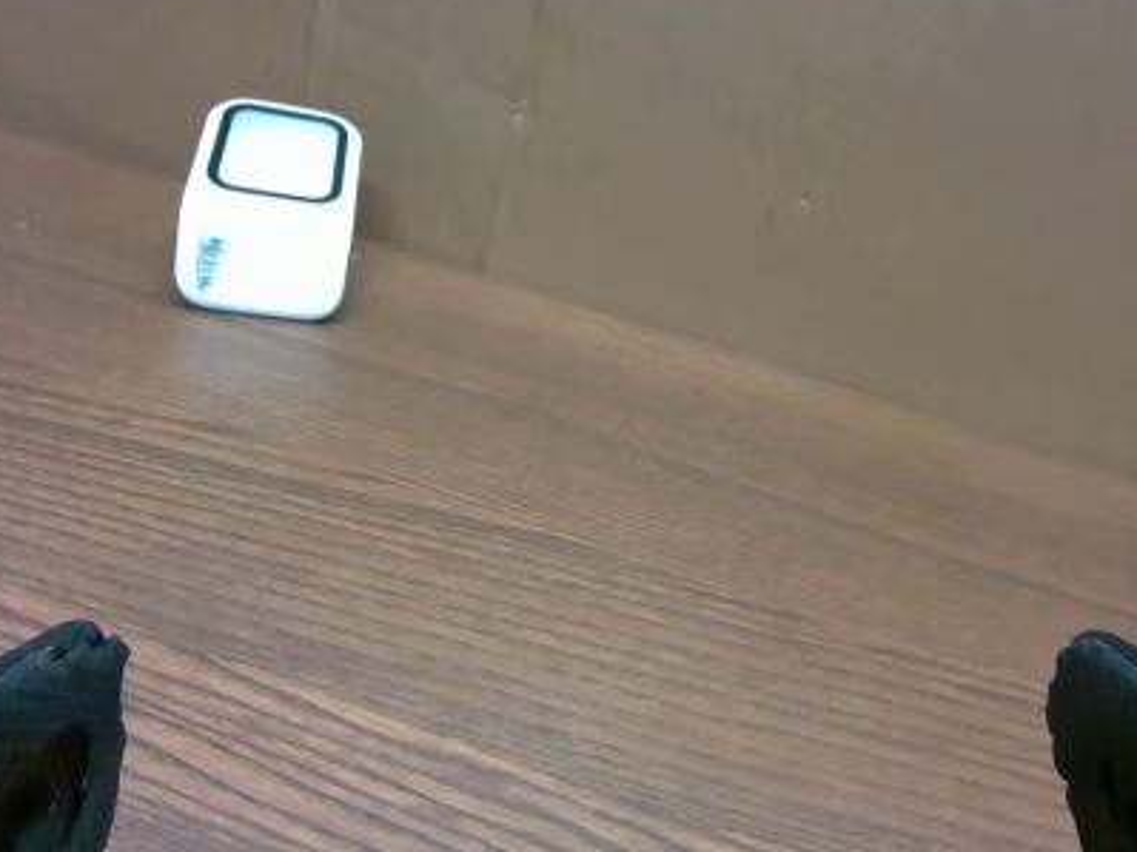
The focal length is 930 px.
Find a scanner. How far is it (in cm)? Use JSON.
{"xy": [269, 212], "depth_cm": 49.9}
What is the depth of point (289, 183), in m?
0.518
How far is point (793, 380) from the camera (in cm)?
62.6
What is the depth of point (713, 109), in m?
0.583
